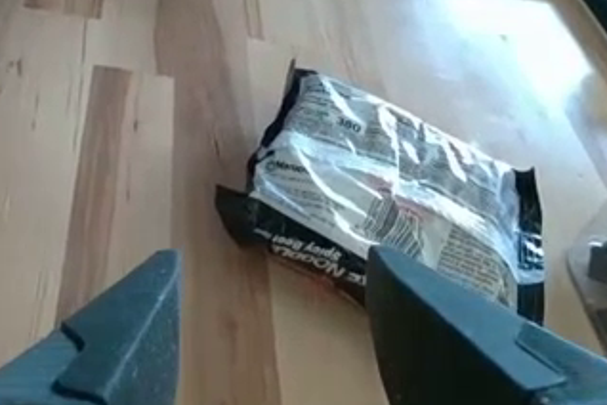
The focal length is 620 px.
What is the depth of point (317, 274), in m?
0.268
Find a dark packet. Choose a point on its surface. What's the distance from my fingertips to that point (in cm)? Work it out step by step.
Where the fingertips would meet: pixel (284, 269), depth ≈ 10.9 cm
Dark packet: pixel (361, 180), depth ≈ 27.4 cm
Ahead = object depth - fingertip depth = 27.4 - 10.9 = 16.5 cm
Right of the fingertips ≈ 5.0 cm
Down from the fingertips ≈ -1.1 cm
Straight-line distance = √(ahead² + right² + down²) = √(16.5² + 5.0² + (-1.1)²) = 17.3 cm
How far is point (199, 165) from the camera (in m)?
0.305
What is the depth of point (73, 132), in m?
0.298
